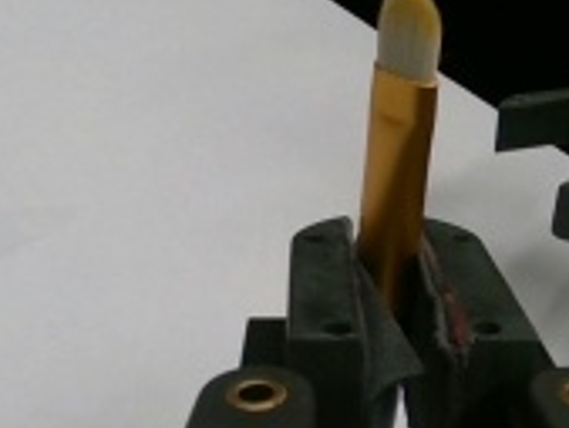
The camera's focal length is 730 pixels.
Prompt: Is the gap between the camera and the surface at <547, 123> smaller than 0.7 meters?
Response: yes

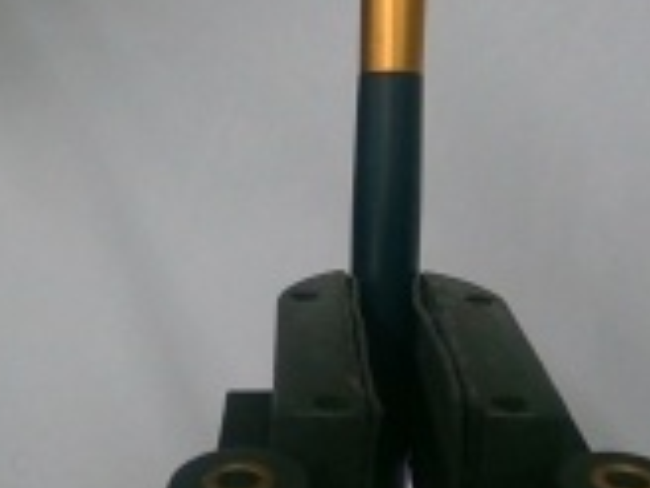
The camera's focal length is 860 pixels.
Prompt: Is the gap between the camera and the surface at <644, 275> smaller than 0.42 meters?
Response: yes

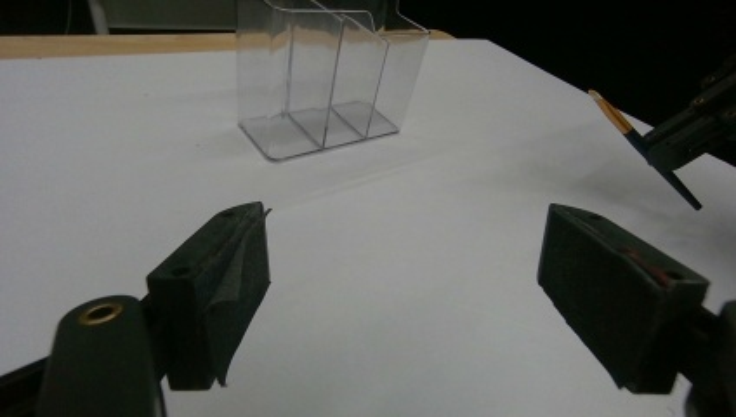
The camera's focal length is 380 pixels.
Prompt: Is the gap between the camera and the surface at <172, 245> smaller than 0.34 meters?
Response: yes

